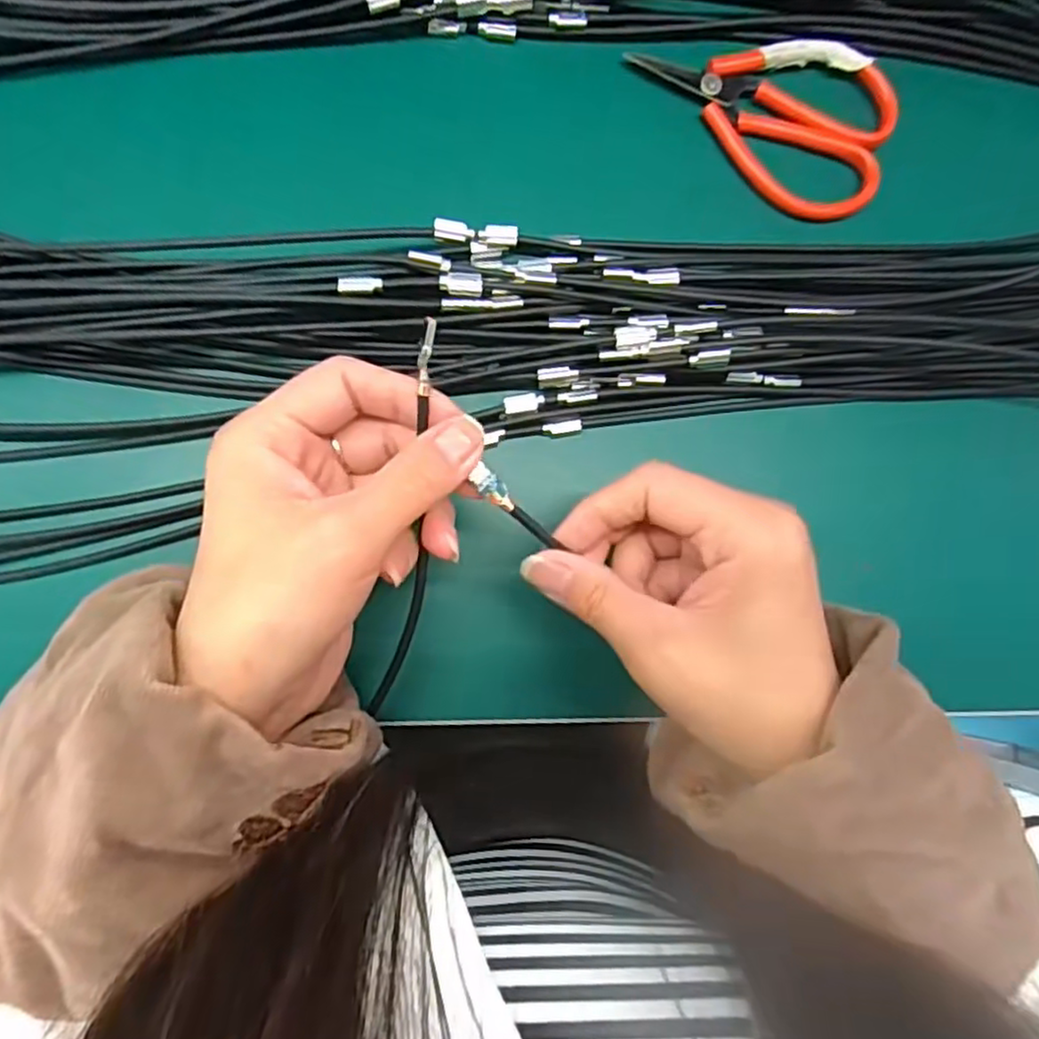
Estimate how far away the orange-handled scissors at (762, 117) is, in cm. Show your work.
Edge pixels: (626, 54), (878, 189)
Actual span across the line of sight ≈ 13.0 cm
Span in the image = √((878 − 626)² + (189 − 54)²) = 286 px
Focal length ≈ 690 px
Distance from the camera = focal length × actual span / span in the image = 690 × 13.0 / 286 = 31.4 cm
